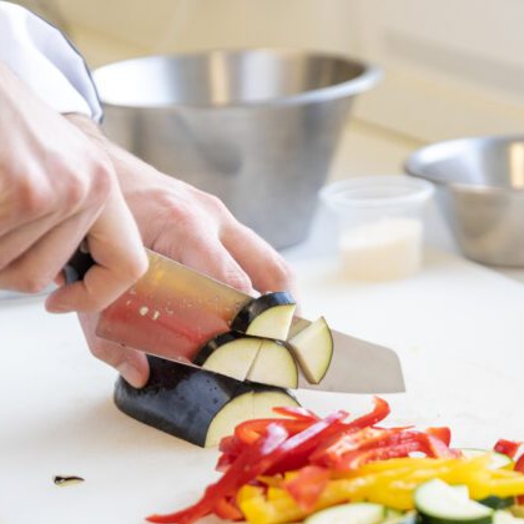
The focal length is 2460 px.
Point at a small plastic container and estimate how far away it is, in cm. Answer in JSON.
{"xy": [379, 225], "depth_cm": 182.5}
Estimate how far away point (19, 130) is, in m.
1.331
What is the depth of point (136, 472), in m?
1.480
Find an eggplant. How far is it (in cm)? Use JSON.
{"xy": [196, 402], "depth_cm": 151.2}
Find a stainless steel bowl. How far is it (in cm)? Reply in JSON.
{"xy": [240, 126], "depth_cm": 182.6}
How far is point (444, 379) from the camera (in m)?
1.582
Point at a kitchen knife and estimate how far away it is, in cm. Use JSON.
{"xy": [161, 273], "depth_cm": 149.5}
